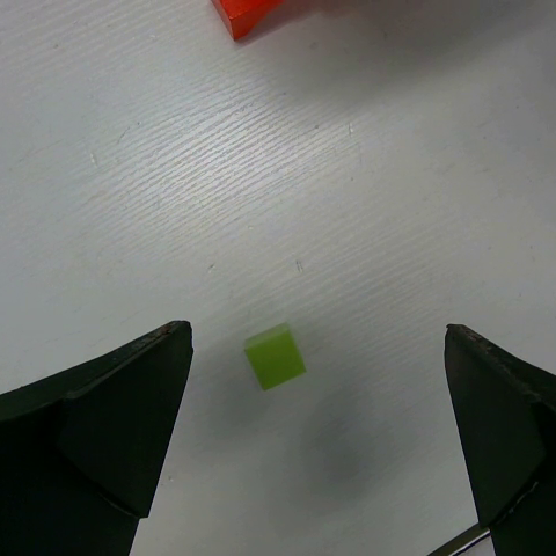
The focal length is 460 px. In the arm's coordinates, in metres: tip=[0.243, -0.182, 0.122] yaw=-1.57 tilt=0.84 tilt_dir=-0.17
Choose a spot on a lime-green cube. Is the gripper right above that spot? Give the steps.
Lime-green cube: at (272, 352)
Going straight down, the gripper lands at: (289, 299)
Gap right in the picture ≈ -0.010 m
Gap up in the picture ≈ -0.026 m
Picture right, in the arm's axes = (cos(yaw), sin(yaw)) = (cos(-1.57), sin(-1.57)) = (0.001, -1.000)
Picture up, in the arm's axes = (-sin(yaw), cos(yaw)) = (1.000, 0.001)
Move = gap right × picture right + gap up × picture up = -0.010 × (0.001, -1.000) + (-0.026) × (1.000, 0.001) = (-0.026, 0.010) m
Goal = tip + move = (0.243, -0.182) + (-0.026, 0.010) = (0.217, -0.172) m
Distance to move = √((-0.026)² + 0.010²) = 0.028 m
Lined up (within 0.02 m)? 0.028 ≥ 0.02, so no
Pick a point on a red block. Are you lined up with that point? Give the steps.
Red block: at (239, 26)
Going straight down, the gripper lands at: (289, 299)
Gap right in the picture ≈ -0.026 m
Gap up in the picture ≈ 0.143 m
Picture right, in the arm's axes = (cos(yaw), sin(yaw)) = (cos(-1.57), sin(-1.57)) = (0.001, -1.000)
Picture up, in the arm's axes = (-sin(yaw), cos(yaw)) = (1.000, 0.001)
Move = gap right × picture right + gap up × picture up = -0.026 × (0.001, -1.000) + 0.143 × (1.000, 0.001) = (0.143, 0.026) m
Goal = tip + move = (0.243, -0.182) + (0.143, 0.026) = (0.386, -0.156) m
Distance to move = √(0.143² + 0.026²) = 0.145 m
Lined up (within 0.02 m)? 0.145 ≥ 0.02, so no
